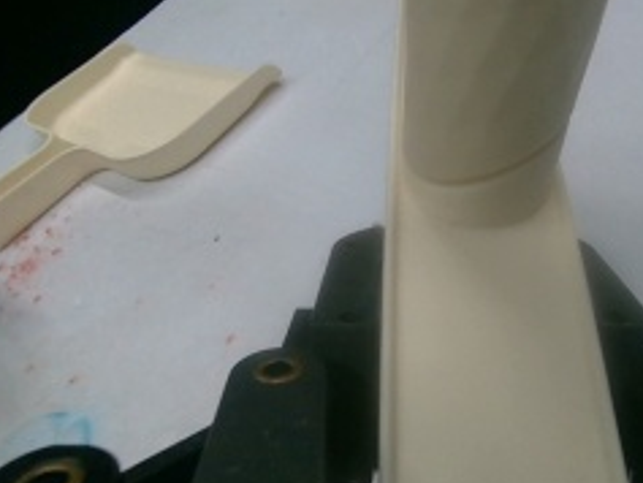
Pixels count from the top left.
Input: Estimate how far from the lens the point at (259, 264) is.
Output: Depth: 10.3in.
Input: Estimate how far from the lens the point at (20, 394) is.
Output: Depth: 10.4in.
Input: Estimate how far from the lens the point at (332, 188) is.
Output: Depth: 10.9in.
Input: Estimate how far from the lens the point at (183, 166) is.
Output: Depth: 13.3in.
